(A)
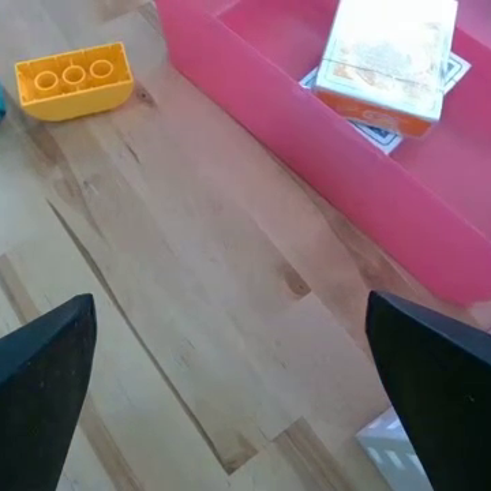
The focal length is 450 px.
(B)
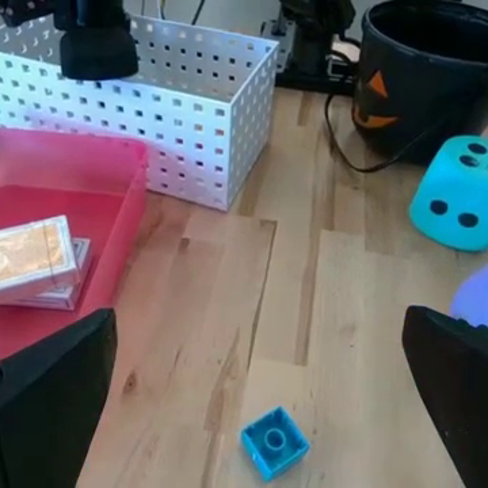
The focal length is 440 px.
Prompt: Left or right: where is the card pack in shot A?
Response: right

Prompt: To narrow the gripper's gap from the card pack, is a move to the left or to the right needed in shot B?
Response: left

